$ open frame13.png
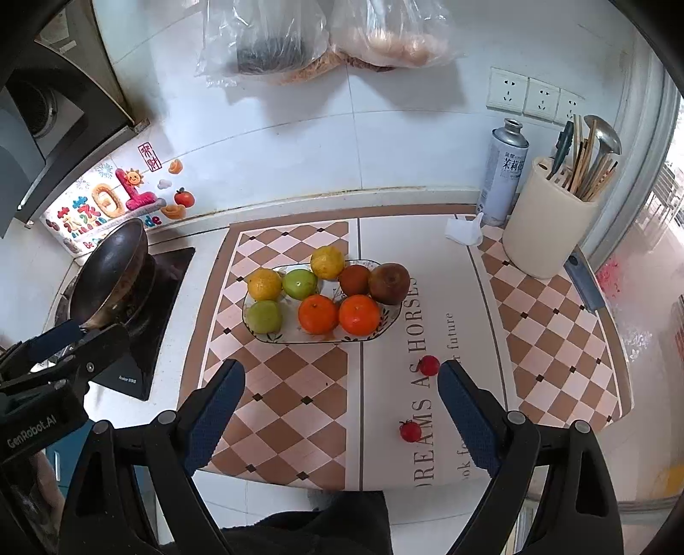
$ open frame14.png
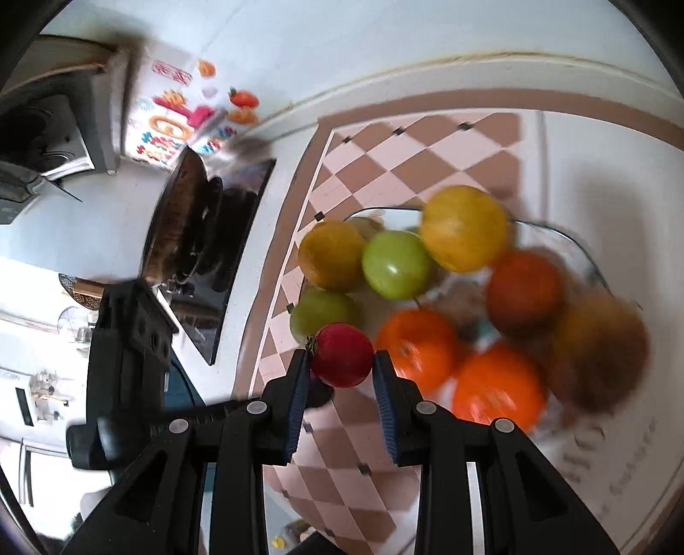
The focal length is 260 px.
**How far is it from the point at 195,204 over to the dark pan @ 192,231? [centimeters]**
4.8 cm

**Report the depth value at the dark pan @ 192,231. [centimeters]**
39.7 cm

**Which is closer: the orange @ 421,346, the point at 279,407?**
The point at 279,407

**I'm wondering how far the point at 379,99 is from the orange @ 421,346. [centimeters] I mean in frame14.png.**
32.3 cm

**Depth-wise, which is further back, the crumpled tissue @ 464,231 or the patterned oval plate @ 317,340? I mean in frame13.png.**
The crumpled tissue

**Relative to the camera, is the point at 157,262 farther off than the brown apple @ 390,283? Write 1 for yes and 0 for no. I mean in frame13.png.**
1

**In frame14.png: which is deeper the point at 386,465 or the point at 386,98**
The point at 386,98

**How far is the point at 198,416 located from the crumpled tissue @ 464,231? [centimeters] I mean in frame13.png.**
56.1 cm

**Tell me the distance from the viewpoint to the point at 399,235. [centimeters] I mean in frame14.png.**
18.4 cm

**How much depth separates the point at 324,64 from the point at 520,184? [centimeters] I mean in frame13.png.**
15.8 cm

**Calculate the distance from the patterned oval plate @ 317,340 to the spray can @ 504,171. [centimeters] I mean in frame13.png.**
47.6 cm

